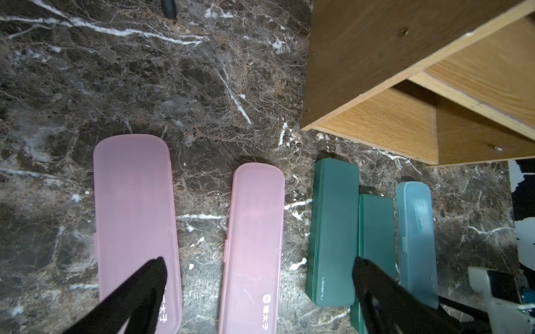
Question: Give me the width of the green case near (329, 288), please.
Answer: about 2.8in

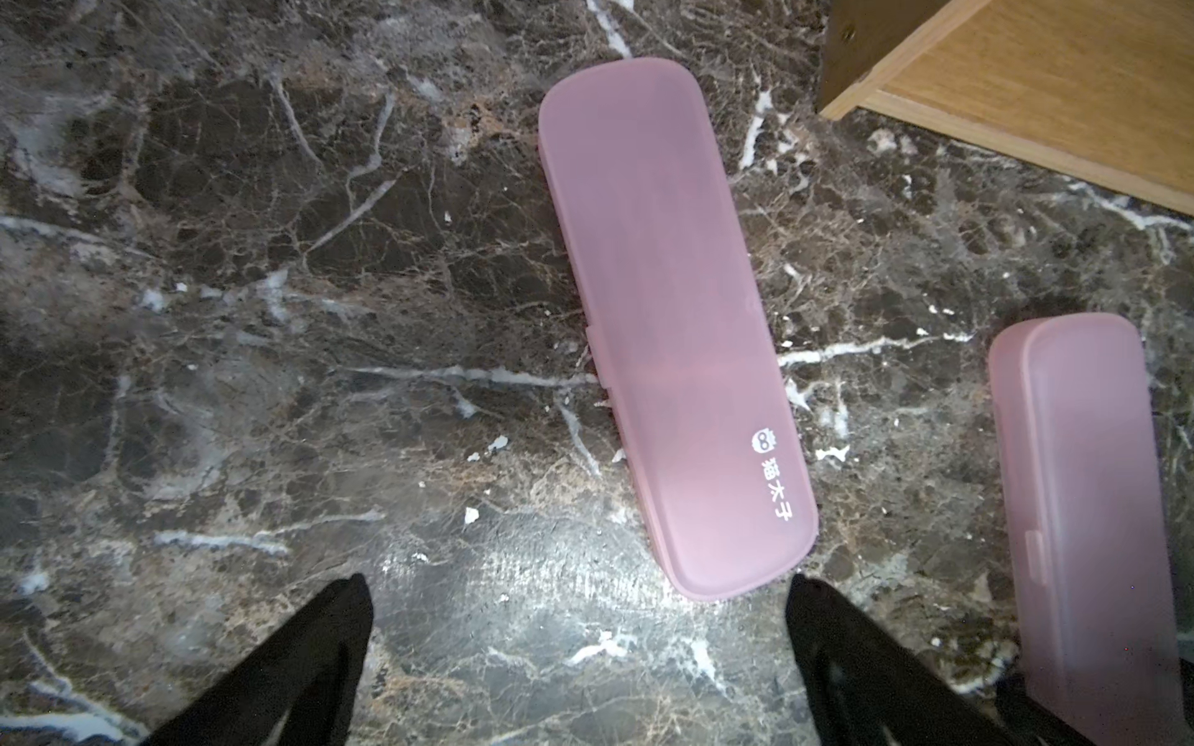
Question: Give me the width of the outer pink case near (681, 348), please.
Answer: about 3.0in

